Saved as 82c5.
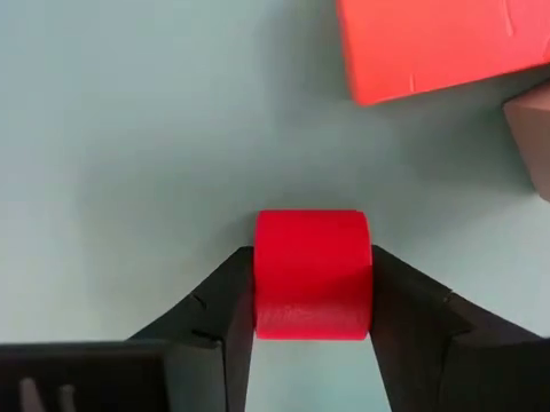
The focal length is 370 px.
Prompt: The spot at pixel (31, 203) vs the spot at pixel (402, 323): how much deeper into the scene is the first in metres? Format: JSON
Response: {"answer_m": 0.031}

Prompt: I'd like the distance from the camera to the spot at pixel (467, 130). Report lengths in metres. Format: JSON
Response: {"answer_m": 0.094}

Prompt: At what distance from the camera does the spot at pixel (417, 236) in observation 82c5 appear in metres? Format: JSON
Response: {"answer_m": 0.103}

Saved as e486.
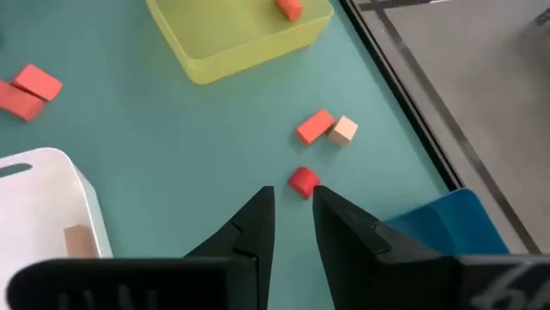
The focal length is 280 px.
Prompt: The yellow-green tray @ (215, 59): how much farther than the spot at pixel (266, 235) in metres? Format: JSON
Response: {"answer_m": 0.306}

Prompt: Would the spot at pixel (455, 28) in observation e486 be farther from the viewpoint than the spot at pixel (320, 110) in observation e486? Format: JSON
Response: {"answer": true}

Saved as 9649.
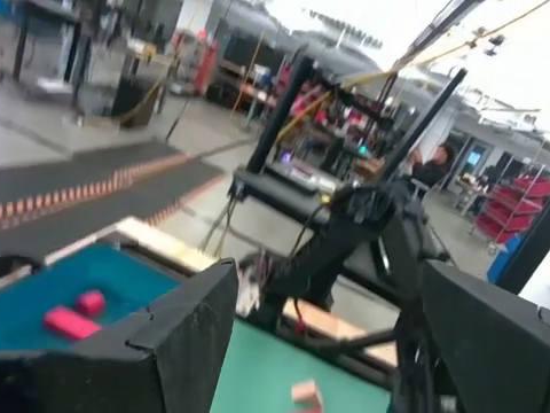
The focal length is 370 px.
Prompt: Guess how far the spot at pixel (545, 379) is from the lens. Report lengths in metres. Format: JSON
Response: {"answer_m": 0.058}

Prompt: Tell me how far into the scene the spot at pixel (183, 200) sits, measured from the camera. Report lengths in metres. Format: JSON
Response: {"answer_m": 3.200}

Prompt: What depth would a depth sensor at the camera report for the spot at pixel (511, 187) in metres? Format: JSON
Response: {"answer_m": 4.535}

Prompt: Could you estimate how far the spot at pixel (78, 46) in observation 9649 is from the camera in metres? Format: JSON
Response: {"answer_m": 4.056}

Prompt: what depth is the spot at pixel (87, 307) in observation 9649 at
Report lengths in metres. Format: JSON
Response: {"answer_m": 0.603}

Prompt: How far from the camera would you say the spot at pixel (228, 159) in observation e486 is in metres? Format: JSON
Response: {"answer_m": 0.390}

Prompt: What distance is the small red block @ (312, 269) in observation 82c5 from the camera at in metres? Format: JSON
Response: {"answer_m": 0.088}

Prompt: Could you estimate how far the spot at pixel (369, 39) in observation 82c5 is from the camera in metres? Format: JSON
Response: {"answer_m": 0.076}

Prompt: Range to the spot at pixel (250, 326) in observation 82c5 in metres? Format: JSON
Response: {"answer_m": 0.088}

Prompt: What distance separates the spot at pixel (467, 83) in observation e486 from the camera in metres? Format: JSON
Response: {"answer_m": 1.845}

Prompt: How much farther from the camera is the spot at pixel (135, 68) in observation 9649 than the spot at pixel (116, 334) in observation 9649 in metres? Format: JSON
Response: {"answer_m": 4.422}

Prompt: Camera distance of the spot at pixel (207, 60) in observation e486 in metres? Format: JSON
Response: {"answer_m": 0.373}

